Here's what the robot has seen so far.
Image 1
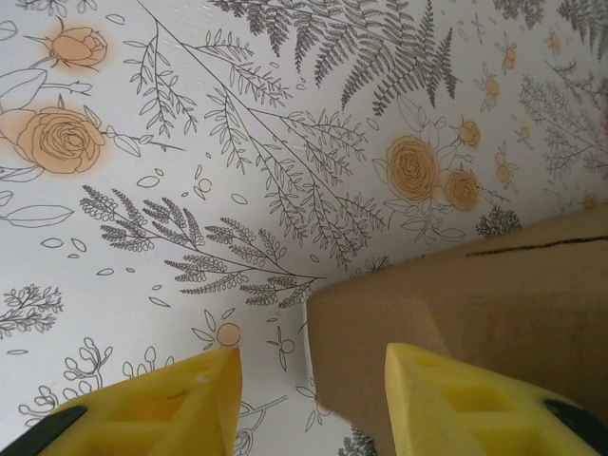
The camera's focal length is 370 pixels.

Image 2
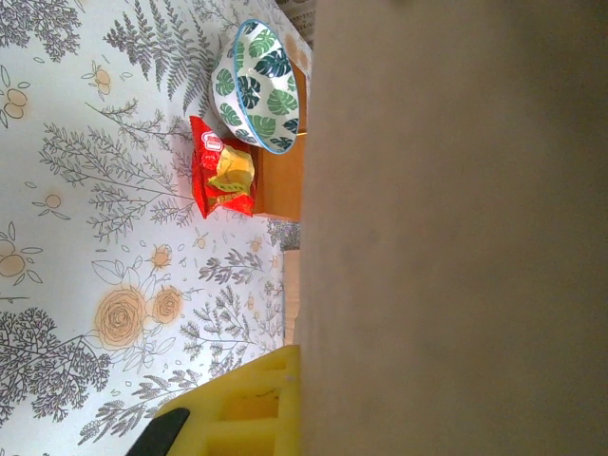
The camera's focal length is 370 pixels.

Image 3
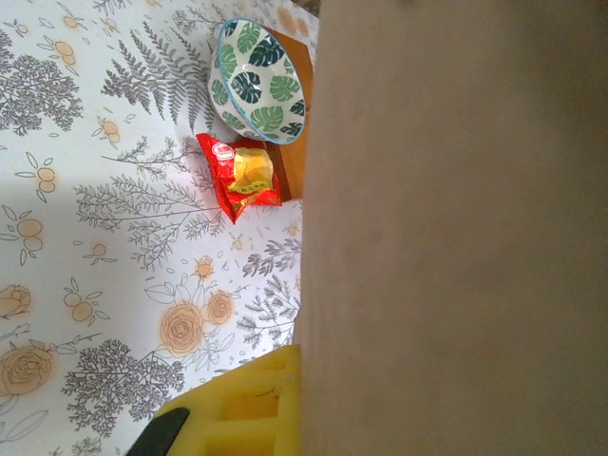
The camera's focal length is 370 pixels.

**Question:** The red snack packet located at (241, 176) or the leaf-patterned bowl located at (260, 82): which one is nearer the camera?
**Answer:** The red snack packet.

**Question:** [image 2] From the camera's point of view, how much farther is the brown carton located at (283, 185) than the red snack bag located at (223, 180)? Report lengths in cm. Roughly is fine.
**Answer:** 11 cm.

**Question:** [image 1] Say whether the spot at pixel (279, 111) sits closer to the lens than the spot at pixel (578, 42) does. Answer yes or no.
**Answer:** Yes.

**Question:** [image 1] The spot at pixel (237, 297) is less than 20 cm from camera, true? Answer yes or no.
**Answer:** Yes.

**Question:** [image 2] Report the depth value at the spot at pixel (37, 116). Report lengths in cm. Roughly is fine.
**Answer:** 21 cm.

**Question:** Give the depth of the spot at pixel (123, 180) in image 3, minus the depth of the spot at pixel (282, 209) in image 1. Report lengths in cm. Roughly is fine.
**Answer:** 10 cm.

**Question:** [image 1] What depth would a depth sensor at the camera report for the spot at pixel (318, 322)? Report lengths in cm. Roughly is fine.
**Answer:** 17 cm.

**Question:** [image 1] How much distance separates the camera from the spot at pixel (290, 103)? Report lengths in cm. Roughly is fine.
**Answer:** 19 cm.

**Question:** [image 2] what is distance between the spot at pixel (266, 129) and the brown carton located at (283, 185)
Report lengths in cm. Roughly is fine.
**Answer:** 7 cm.

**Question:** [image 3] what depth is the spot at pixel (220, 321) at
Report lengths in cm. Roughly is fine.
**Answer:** 33 cm.

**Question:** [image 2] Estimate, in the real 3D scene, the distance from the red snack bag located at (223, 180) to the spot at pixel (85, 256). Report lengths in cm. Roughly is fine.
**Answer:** 14 cm.

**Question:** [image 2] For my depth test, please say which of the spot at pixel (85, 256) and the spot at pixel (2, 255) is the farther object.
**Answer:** The spot at pixel (85, 256).

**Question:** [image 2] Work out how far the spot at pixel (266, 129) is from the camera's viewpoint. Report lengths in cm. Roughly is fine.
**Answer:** 40 cm.

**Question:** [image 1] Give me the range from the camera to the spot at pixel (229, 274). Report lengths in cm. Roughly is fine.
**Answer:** 17 cm.

